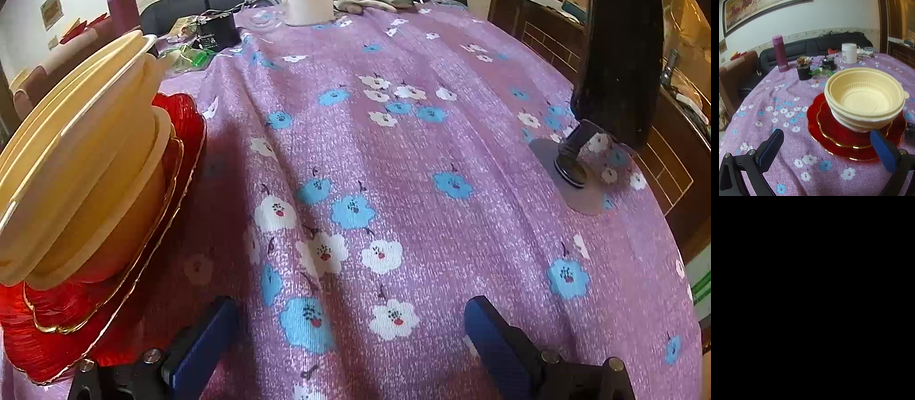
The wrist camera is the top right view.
Has the white jar at x=849, y=53 got more than 87 centimetres of space between it and the camera?
(A) Yes (B) No
=> (B)
Is it more than 89 centimetres from the camera to the dark jar at x=803, y=71?
(A) No (B) Yes
=> (A)
How far off is the purple flowered tablecloth at x=769, y=110 from whoever took this picture?
(A) 13.1 centimetres (B) 19.9 centimetres (C) 30.3 centimetres
=> (C)
Is the magenta flask at x=780, y=53 further back in the scene than the spot at x=824, y=115?
(A) No (B) Yes
=> (B)
I need to know if the spot at x=828, y=123 is closer than 40 centimetres to the camera.
(A) Yes (B) No
=> (A)
How far is it from the spot at x=828, y=123 over to the dark jar at x=803, y=71?
(A) 27.6 centimetres (B) 55.8 centimetres (C) 112.9 centimetres
=> (A)
So how far is the purple flowered tablecloth at x=769, y=110 from the white jar at x=849, y=53?
(A) 73.5 centimetres (B) 46.4 centimetres (C) 29.3 centimetres
=> (B)
